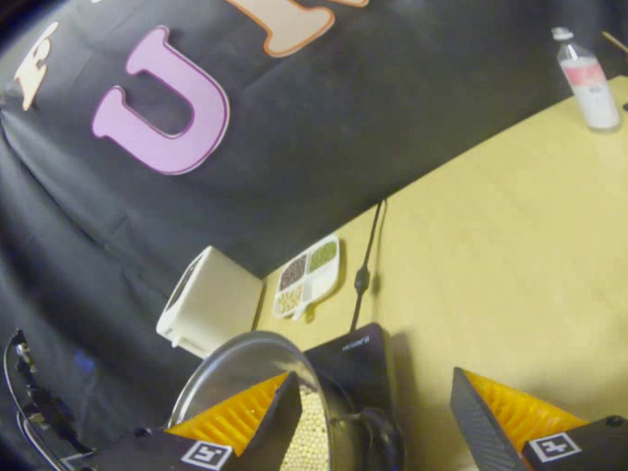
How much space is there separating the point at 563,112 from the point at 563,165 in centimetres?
18.4

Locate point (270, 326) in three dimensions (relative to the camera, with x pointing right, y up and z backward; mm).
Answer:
(-86, -191, -528)

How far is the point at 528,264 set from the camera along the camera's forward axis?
0.796ft

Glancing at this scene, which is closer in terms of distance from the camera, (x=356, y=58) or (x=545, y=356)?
(x=545, y=356)

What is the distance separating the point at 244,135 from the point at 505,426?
1.739 feet

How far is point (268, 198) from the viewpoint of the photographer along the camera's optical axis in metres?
0.565

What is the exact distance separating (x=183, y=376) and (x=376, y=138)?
2.714ft

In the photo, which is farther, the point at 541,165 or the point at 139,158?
the point at 139,158

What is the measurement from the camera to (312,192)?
55.0 centimetres

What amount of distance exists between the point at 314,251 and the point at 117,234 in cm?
52.4

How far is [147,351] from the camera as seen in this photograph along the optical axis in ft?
2.193

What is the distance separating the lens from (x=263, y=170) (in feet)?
1.724

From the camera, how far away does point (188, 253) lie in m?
0.677

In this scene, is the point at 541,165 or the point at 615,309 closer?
the point at 615,309

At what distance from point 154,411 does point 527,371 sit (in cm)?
85.1

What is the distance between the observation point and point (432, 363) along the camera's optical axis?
9.94 inches

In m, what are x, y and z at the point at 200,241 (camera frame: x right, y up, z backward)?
(-0.264, -0.012, -0.652)

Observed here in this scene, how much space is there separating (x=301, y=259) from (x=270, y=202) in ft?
0.464

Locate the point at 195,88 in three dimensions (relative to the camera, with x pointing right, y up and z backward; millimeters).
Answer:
(-215, 283, -416)

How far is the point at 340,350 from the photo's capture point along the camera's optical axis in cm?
28.1

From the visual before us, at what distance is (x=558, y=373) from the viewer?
0.149m

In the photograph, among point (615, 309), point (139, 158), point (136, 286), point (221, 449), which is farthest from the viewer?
point (136, 286)

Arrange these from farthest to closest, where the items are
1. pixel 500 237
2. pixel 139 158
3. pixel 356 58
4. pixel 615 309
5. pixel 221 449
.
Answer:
pixel 139 158, pixel 356 58, pixel 500 237, pixel 615 309, pixel 221 449
